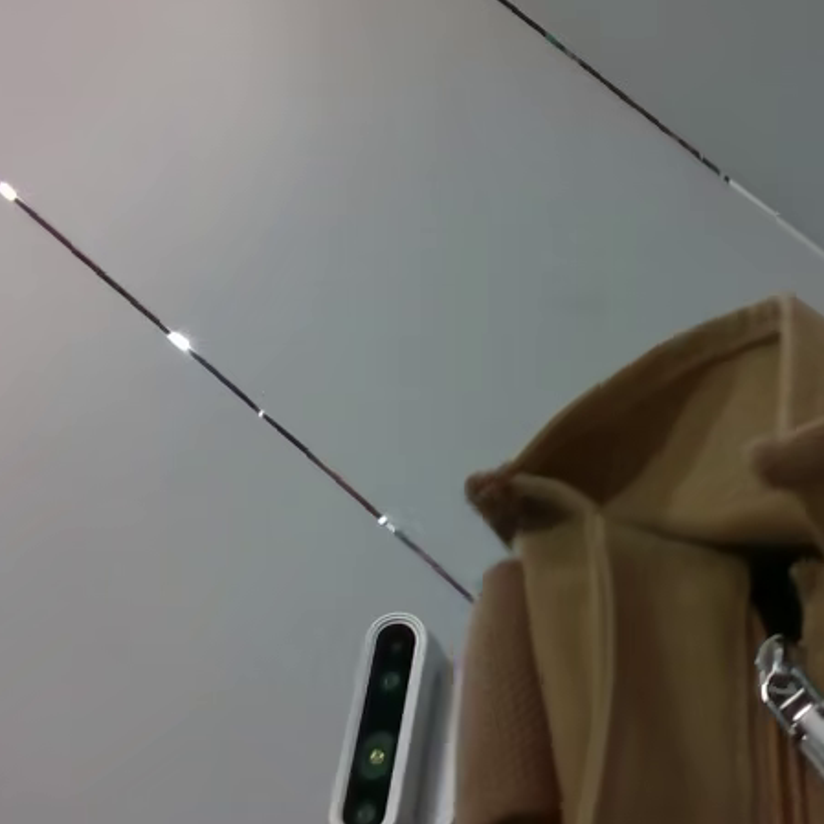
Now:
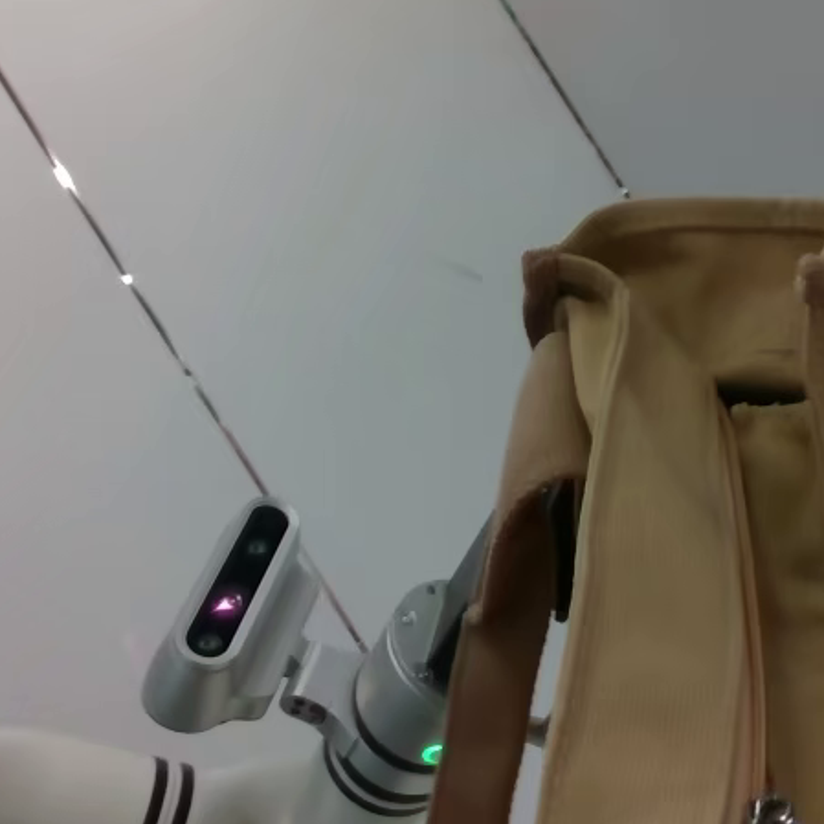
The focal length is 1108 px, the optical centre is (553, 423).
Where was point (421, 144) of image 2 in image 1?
[508, 203]
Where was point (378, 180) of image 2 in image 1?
[479, 254]
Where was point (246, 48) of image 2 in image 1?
[318, 174]
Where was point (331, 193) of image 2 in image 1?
[439, 283]
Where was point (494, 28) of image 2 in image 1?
[543, 61]
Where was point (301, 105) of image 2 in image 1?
[385, 208]
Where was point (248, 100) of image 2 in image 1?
[335, 222]
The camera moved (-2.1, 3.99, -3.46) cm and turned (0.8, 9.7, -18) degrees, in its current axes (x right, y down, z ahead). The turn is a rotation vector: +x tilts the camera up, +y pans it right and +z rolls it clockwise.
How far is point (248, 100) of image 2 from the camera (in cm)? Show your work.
Same point in image 1: (335, 222)
Lens distortion: small
Corrected for the turn = (335, 222) rotated by (-0.8, -9.7, 18) degrees = (211, 139)
Shift in y = 139 - 100 = 39 px
Pixels from centre = 139 - 423 = -284 px
Depth = (focal length · move down - pixels from centre · move ahead) / shift = (1108 · 3.99 - (-284) · (-3.46)) / 39 = (4420.92 - 982.64) / 39 = 3438.28 / 39 = 88.2 cm
